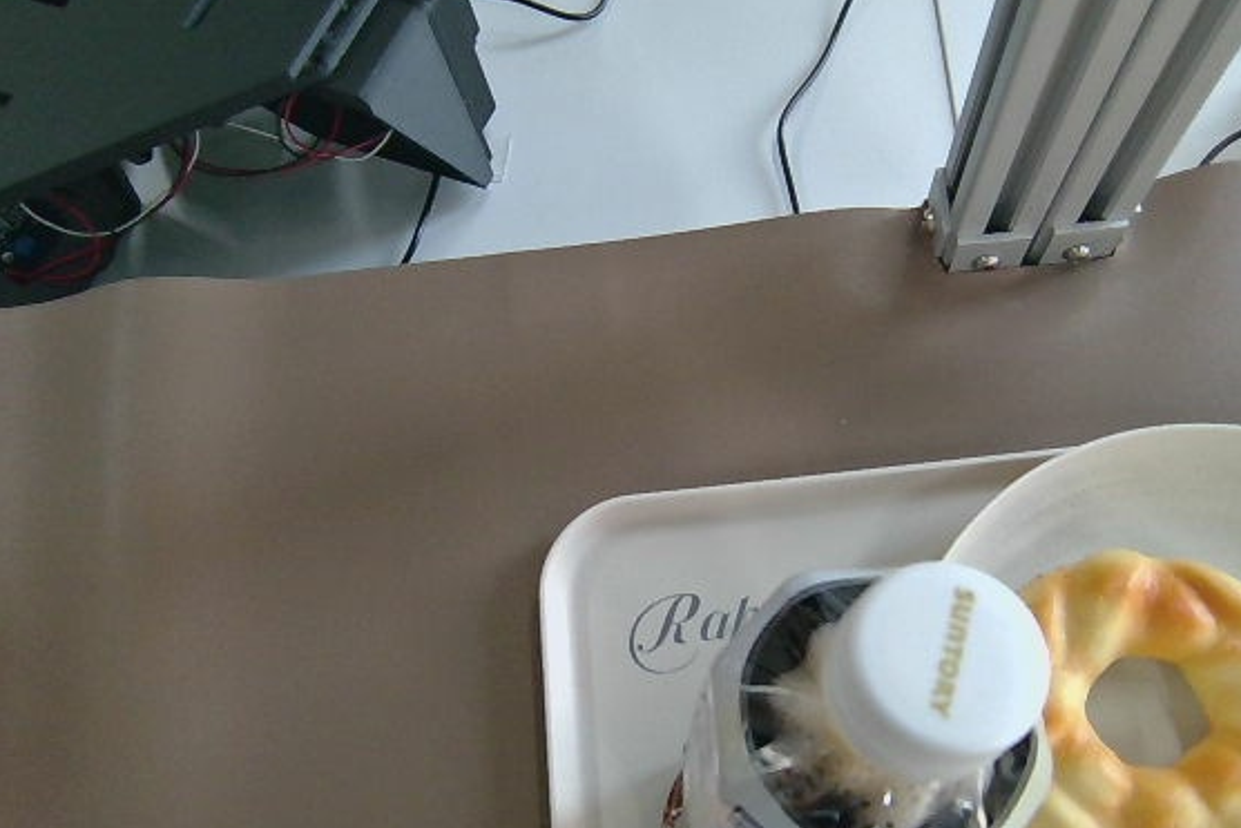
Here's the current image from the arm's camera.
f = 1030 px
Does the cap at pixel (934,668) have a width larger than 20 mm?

Yes.

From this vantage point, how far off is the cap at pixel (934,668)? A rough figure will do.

Around 18 cm.

